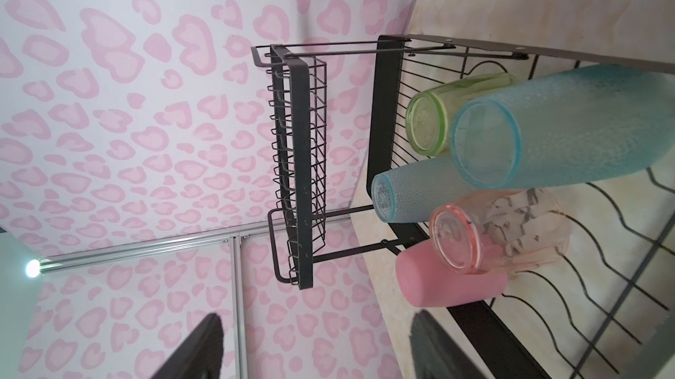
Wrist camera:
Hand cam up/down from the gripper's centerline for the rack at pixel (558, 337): down
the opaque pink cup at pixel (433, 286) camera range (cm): 30.5
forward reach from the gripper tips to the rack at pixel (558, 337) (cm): 11.4
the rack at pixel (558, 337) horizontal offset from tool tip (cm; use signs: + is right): +23.7
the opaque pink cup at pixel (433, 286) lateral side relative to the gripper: right
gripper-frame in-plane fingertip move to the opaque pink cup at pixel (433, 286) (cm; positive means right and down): (+13.0, +15.6)
